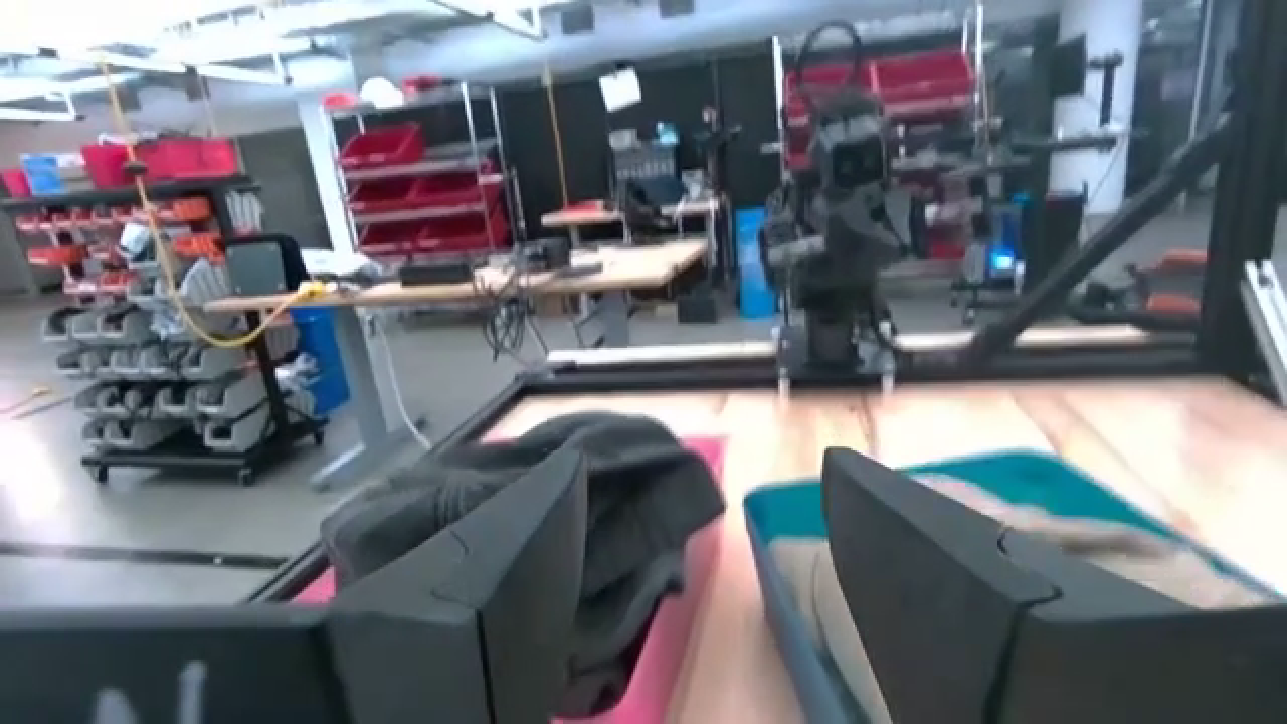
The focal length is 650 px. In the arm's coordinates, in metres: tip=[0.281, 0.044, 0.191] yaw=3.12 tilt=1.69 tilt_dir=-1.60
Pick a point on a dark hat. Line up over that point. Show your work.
Dark hat: pixel (648, 507)
Going straight down, the gripper lands: below the image
Offset right in the image ~ -0.019 m
Offset up in the image ~ 0.175 m
Image right, in the arm's axes = (cos(yaw), sin(yaw)) = (cos(3.12), sin(3.12)) = (-1.000, 0.022)
Image up, in the arm's axes = (-sin(yaw), cos(yaw)) = (-0.022, -1.000)
Move = offset right * image right + offset up * image up = -0.019 * (-1.000, 0.022) + 0.175 * (-0.022, -1.000) = (0.015, -0.175) m
Goal = tip + move = (0.281, 0.044) + (0.015, -0.175) = (0.296, -0.131) m
Length of the move = sqrt(0.015**2 + (-0.175)**2) = 0.176 m
Lined up to begin with (within 0.02 m)? 0.176 >= 0.02, so no
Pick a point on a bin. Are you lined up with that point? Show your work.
Bin: pixel (775, 527)
Going straight down, the gripper lands: below the image
Offset right in the image ~ 0.050 m
Offset up in the image ~ 0.241 m
Image right, in the arm's axes = (cos(yaw), sin(yaw)) = (cos(3.12), sin(3.12)) = (-1.000, 0.022)
Image up, in the arm's axes = (-sin(yaw), cos(yaw)) = (-0.022, -1.000)
Move = offset right * image right + offset up * image up = 0.050 * (-1.000, 0.022) + 0.241 * (-0.022, -1.000) = (-0.055, -0.240) m
Goal = tip + move = (0.281, 0.044) + (-0.055, -0.240) = (0.226, -0.196) m
Length of the move = sqrt((-0.055)**2 + (-0.240)**2) = 0.246 m
Lined up (within 0.02 m)? 0.246 >= 0.02, so no
